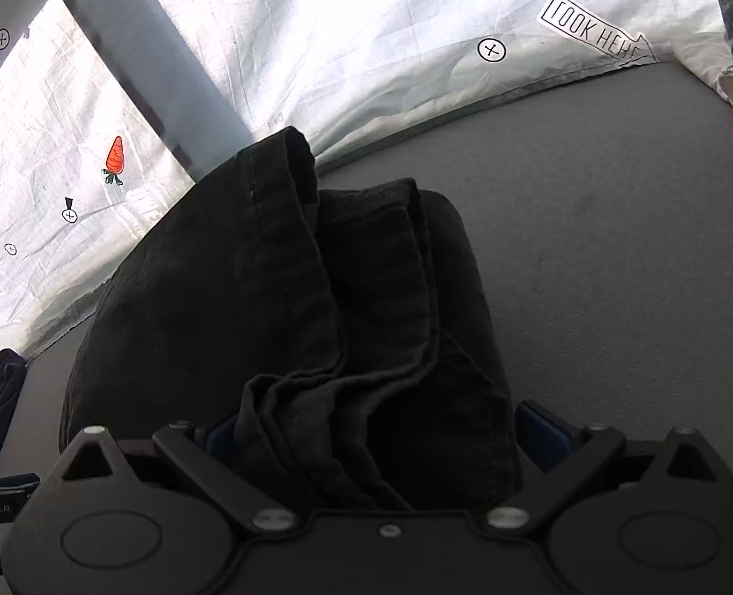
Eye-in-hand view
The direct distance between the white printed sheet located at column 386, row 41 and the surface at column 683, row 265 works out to 31.7 cm.
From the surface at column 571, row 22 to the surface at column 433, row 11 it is 14.7 cm.
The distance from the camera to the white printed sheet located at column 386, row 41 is 32.1 cm.
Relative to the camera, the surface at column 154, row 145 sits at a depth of 38.3 cm.
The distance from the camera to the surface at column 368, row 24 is 30.8 cm.
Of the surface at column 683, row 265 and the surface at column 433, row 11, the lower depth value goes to the surface at column 683, row 265.
